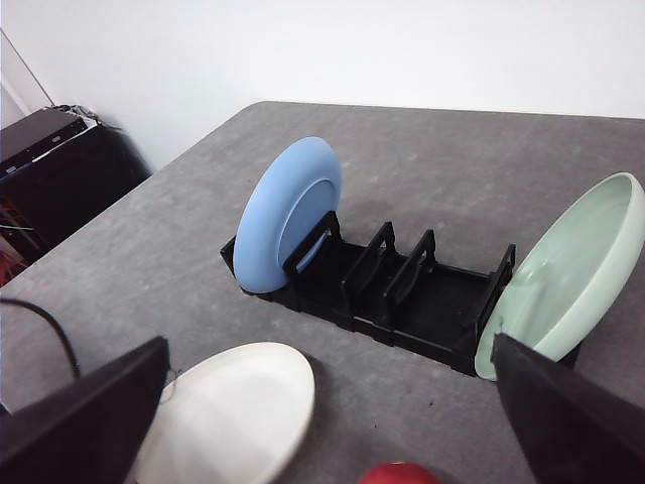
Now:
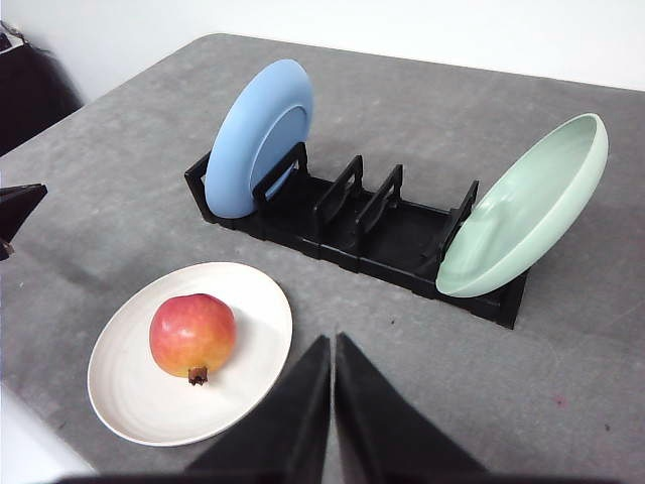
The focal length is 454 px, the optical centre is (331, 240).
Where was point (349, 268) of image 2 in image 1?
[384, 341]
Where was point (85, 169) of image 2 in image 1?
[139, 245]
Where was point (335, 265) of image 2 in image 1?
[369, 338]
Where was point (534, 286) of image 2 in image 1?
[589, 359]
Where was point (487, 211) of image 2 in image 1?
[529, 274]
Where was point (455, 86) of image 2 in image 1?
[494, 134]
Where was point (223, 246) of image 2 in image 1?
[260, 320]
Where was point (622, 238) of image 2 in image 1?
out of view
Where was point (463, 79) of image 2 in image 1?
[502, 125]
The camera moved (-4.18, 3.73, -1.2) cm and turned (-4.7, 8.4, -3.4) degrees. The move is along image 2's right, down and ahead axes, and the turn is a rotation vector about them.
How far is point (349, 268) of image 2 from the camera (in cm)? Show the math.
Match in image 1: (384, 341)
Lens distortion: small
Without the rotation = (384, 341) rotated by (4.7, -8.4, 3.4) degrees = (312, 303)
Shift in x = 312 − 349 = -37 px
Pixels from centre = 312 − 331 = -19 px
Depth = (focal length × move right − pixels from centre × move ahead) ÷ shift = (454 × (-4.18) − (-19) × (-1.2)) ÷ (-37) = (-1897.72 − 22.8) ÷ (-37) = -1920.52 ÷ (-37) = 51.9 cm
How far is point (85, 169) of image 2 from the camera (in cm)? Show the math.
Match in image 1: (139, 245)
Lens distortion: small
Without the rotation = (139, 245) rotated by (4.7, -8.4, 3.4) degrees = (55, 192)
Shift in x = 55 − 85 = -30 px
Pixels from centre = 55 − 331 = -276 px
Depth = (focal length × move right − pixels from centre × move ahead) ÷ shift = (454 × (-4.18) − (-276) × (-1.2)) ÷ (-30) = (-1897.72 − 331.2) ÷ (-30) = -2228.92 ÷ (-30) = 74.3 cm
